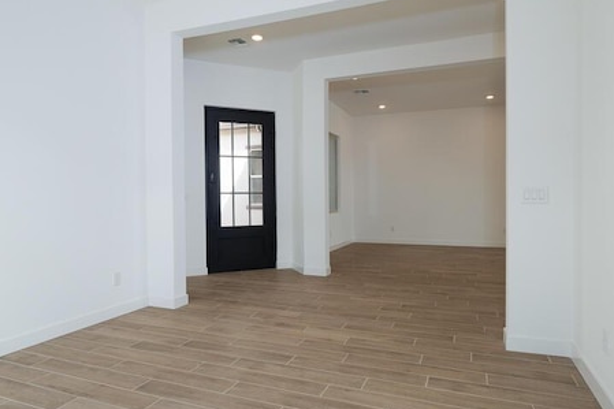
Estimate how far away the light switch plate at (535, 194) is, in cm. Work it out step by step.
Endpoints: (522, 195), (549, 195)
Physical size ≈ 18.6 cm
Size in pixels = 549 − 522 = 27 px
Focal length ≈ 380 px
Depth = focal length × physical size ÷ size in pixels = 380 × 18.6 ÷ 27 = 261.8 cm
